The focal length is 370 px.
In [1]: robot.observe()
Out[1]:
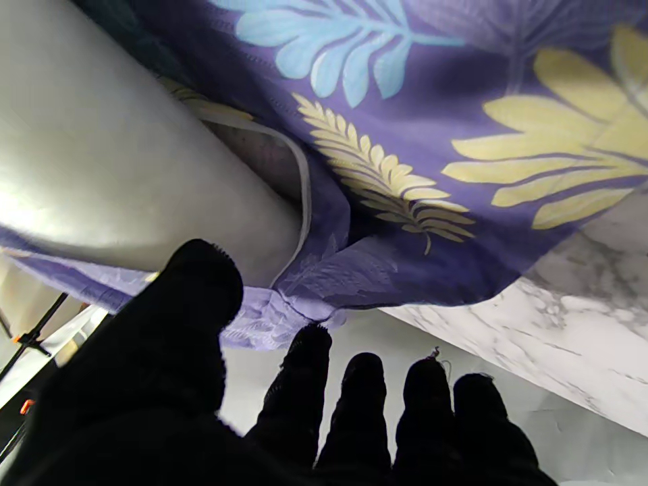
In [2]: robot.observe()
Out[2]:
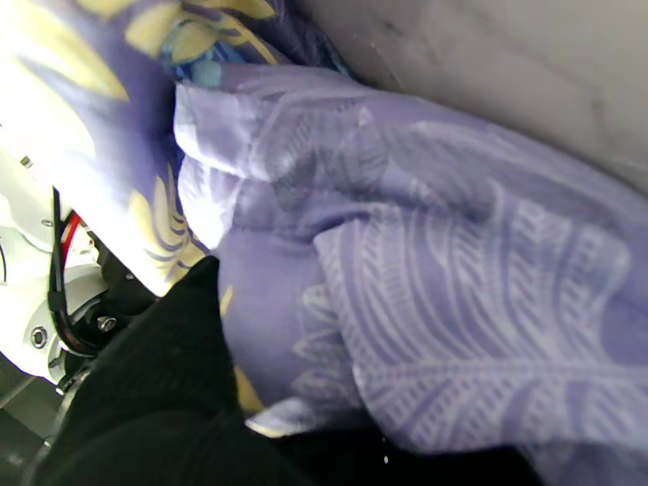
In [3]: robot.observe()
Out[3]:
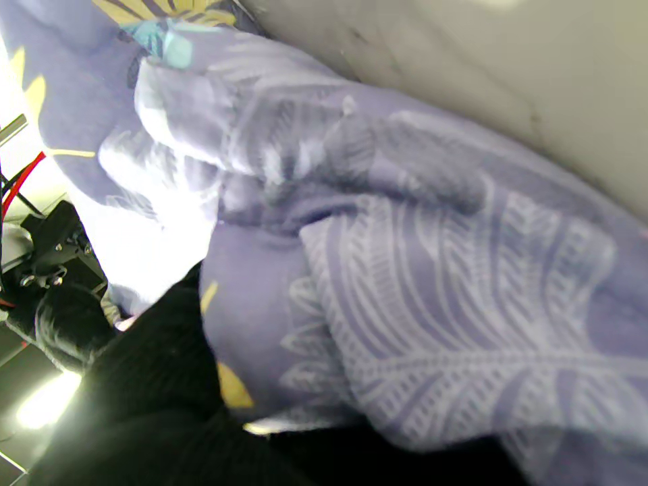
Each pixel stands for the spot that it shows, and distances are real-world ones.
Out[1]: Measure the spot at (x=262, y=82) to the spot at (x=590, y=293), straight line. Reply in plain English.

Looks like 15.5cm.

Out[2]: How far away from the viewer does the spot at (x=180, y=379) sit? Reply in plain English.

It's about 6.1cm away.

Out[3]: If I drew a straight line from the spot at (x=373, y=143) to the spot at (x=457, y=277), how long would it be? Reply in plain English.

Around 2.9cm.

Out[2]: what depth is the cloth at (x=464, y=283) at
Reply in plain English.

5.6cm.

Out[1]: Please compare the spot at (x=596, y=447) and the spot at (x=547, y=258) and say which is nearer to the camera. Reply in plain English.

The spot at (x=547, y=258), it seems.

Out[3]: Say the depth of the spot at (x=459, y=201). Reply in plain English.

Estimated at 6.2cm.

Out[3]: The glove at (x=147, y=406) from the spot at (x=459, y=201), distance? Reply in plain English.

Around 6.1cm.

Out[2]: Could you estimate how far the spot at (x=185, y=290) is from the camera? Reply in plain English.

I'd estimate 7.3cm.

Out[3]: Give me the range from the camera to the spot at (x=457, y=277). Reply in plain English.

5.8cm, roughly.

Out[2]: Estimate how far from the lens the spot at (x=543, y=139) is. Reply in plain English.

It's about 8.3cm away.

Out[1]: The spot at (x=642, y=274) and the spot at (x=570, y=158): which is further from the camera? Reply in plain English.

Probably the spot at (x=642, y=274).

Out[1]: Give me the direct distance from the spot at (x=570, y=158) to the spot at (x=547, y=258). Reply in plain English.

roughly 7.0cm

